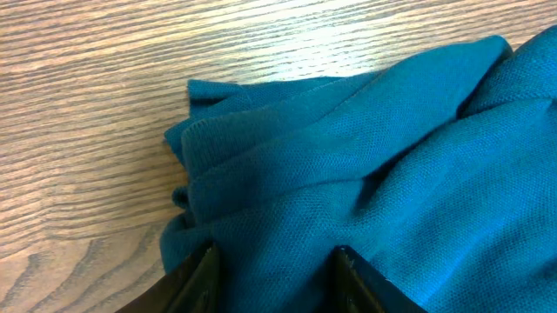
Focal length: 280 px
Left or right: where is the blue cloth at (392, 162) relative to the jaws?
Options: left | right
Answer: right
Homework: given the wrist camera view, must the robot's hand move up or down to point directly at the blue cloth?
Options: up | down
Answer: up
Project the fingertip-to-blue cloth vector onto the approach axis: how long is it?
Options: 30 mm | 65 mm
Answer: 30 mm
